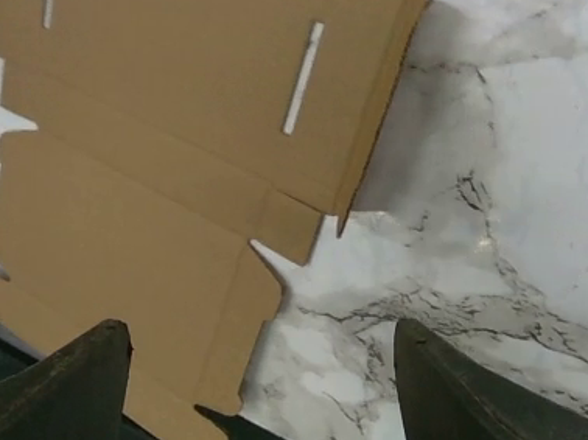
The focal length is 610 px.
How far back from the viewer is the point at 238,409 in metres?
0.257

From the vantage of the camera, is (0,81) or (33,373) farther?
(0,81)

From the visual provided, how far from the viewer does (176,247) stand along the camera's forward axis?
25.9cm

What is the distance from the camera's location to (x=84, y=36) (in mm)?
258

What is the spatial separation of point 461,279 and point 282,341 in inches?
3.07

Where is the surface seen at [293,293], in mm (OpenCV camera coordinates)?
(0, 28, 236)

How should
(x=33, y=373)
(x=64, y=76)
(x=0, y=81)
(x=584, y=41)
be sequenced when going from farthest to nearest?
(x=0, y=81) → (x=64, y=76) → (x=584, y=41) → (x=33, y=373)

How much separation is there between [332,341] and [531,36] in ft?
0.408

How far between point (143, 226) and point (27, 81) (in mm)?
89

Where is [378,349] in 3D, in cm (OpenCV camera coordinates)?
(3.1, 4.7, 22.3)

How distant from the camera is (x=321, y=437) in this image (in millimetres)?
243

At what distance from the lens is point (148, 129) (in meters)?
0.252

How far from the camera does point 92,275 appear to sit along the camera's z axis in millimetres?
287

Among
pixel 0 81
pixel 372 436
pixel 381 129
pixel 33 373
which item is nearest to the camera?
pixel 33 373

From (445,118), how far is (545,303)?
0.217 ft

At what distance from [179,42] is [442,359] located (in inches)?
6.76

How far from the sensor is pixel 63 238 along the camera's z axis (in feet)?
0.956

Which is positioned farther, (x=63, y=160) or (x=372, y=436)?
(x=63, y=160)

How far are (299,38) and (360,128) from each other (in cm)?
3.8

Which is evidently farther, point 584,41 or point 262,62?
point 262,62

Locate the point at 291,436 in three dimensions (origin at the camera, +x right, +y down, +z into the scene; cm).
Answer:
(-0.1, 9.0, 25.0)

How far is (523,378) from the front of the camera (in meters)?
0.199

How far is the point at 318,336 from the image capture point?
0.768ft
